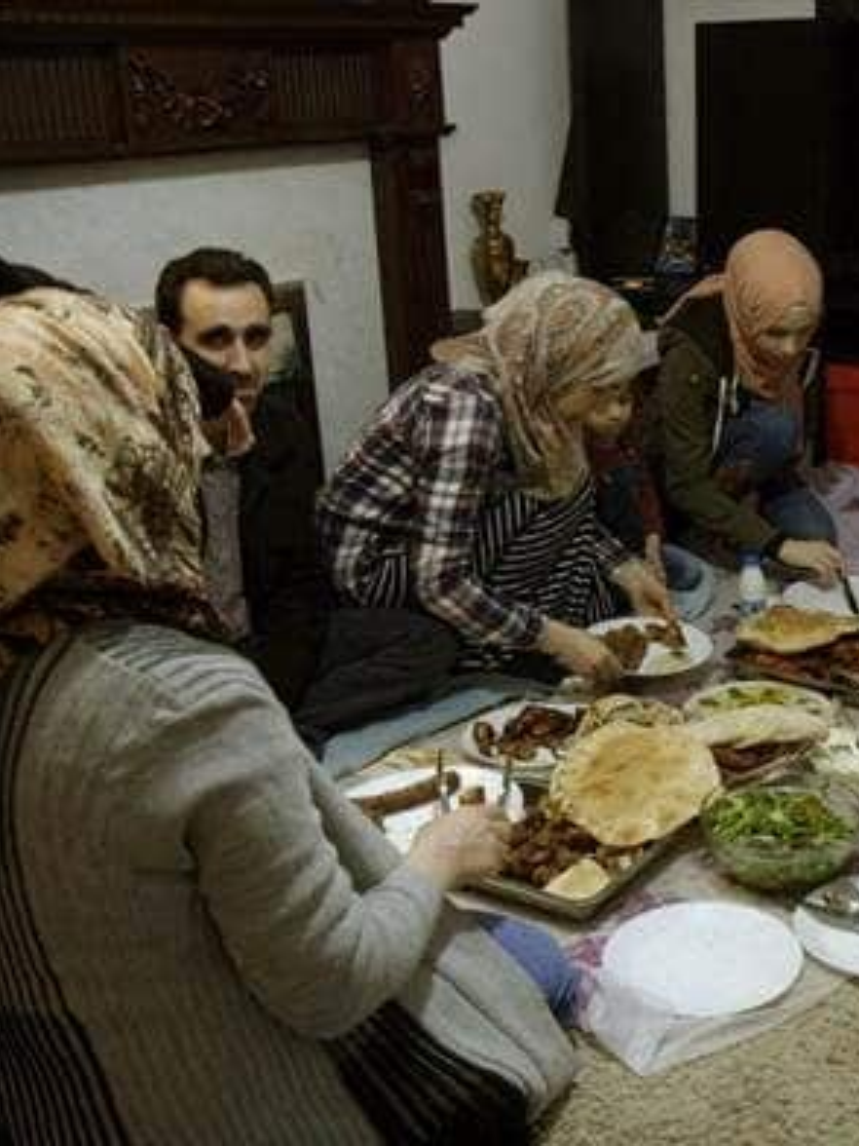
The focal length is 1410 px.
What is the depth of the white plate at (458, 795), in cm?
221.1
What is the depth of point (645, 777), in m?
2.162
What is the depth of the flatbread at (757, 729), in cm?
234.0
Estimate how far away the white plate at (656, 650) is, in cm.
277.0
